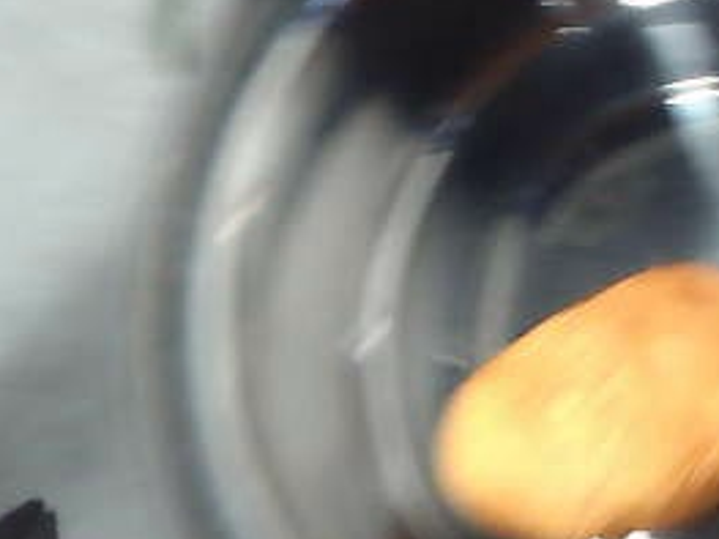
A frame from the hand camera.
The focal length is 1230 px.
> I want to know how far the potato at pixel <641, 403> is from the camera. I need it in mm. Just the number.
262
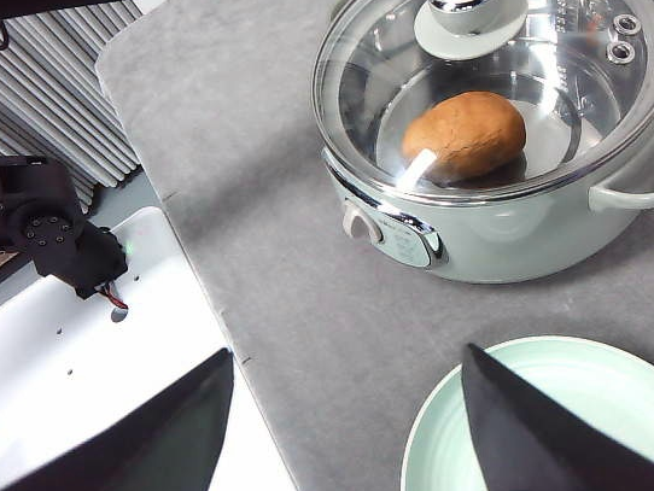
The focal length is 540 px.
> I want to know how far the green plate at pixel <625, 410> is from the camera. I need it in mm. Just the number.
353
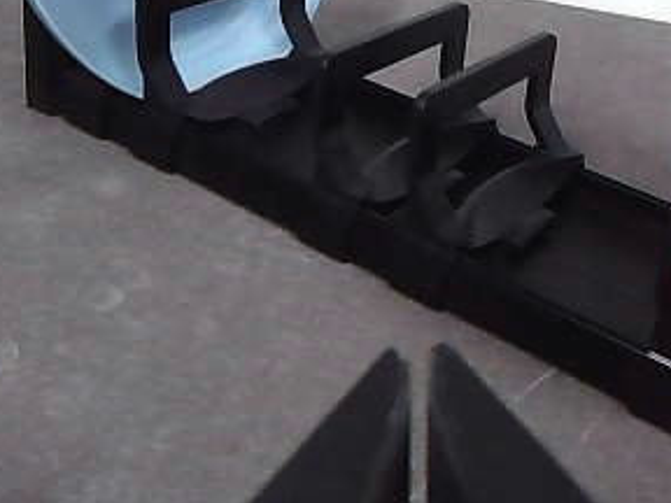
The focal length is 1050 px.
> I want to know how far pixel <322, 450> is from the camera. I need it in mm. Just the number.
98
